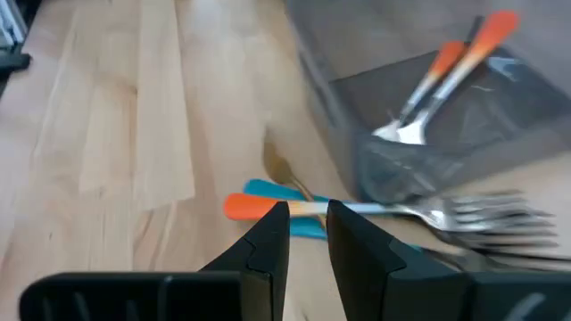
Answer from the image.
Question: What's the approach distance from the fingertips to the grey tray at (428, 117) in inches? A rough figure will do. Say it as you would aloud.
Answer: five inches

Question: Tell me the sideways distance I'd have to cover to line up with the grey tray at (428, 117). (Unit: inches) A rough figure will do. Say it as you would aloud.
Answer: right four inches

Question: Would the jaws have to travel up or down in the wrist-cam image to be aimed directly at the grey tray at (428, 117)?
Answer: up

